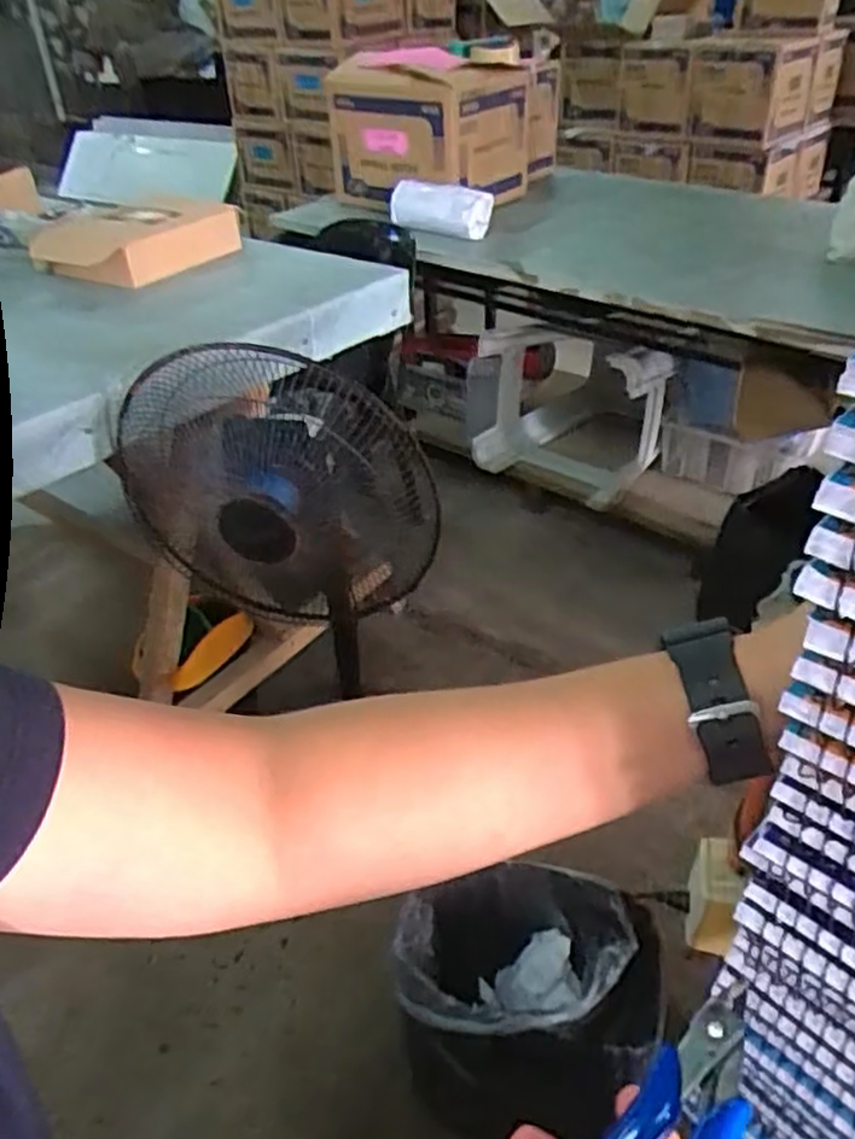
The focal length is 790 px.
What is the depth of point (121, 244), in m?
1.35
